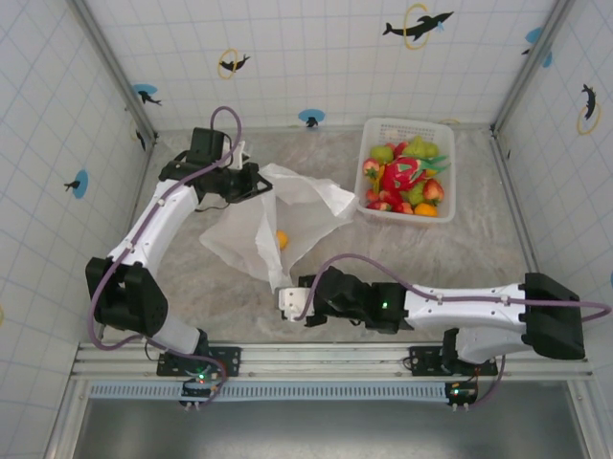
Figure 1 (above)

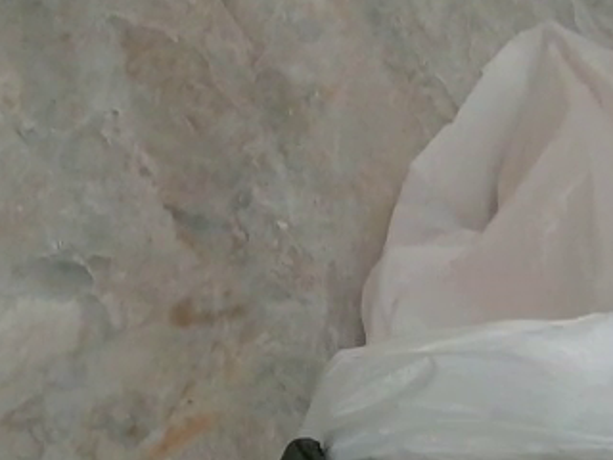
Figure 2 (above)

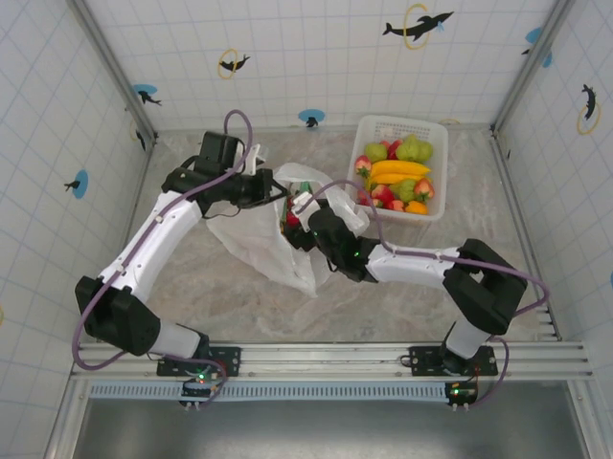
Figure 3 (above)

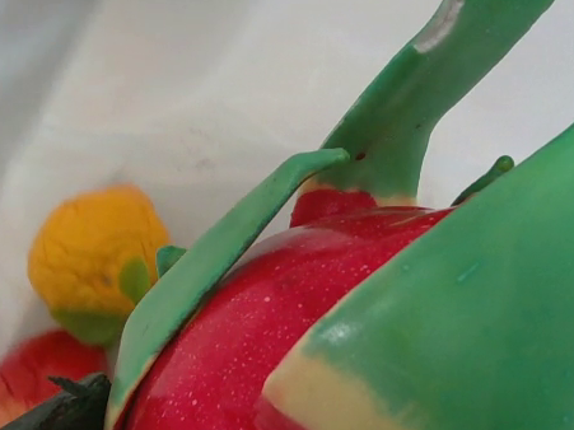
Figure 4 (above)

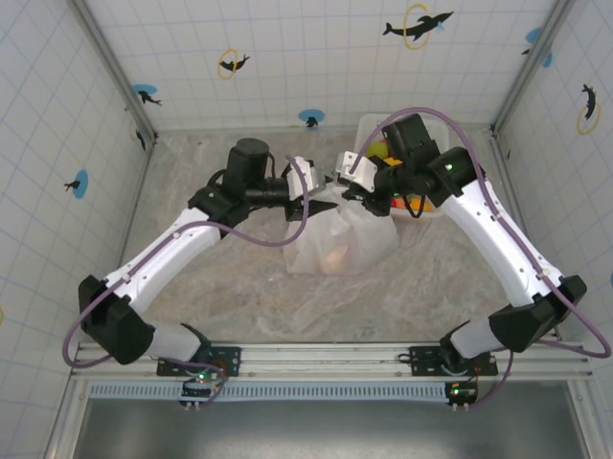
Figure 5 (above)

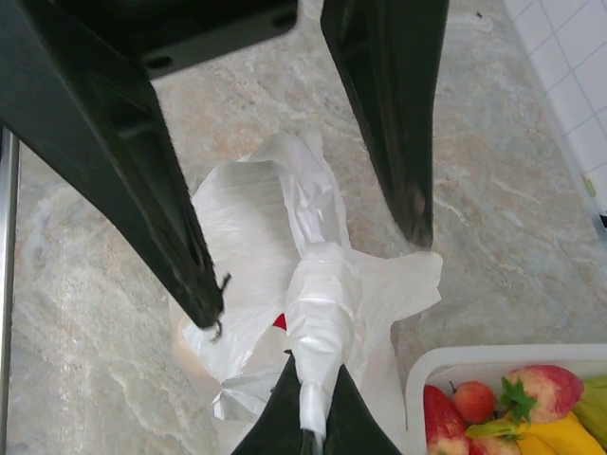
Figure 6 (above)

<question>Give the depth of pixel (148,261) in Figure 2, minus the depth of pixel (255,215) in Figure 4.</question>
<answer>19.0 centimetres</answer>
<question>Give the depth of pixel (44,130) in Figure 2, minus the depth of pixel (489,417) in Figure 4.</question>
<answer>22.0 centimetres</answer>
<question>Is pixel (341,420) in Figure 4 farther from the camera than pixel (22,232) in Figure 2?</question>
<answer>no</answer>
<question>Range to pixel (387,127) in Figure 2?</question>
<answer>36.9 centimetres</answer>
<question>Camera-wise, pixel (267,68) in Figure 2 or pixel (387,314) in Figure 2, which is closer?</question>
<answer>pixel (387,314) in Figure 2</answer>
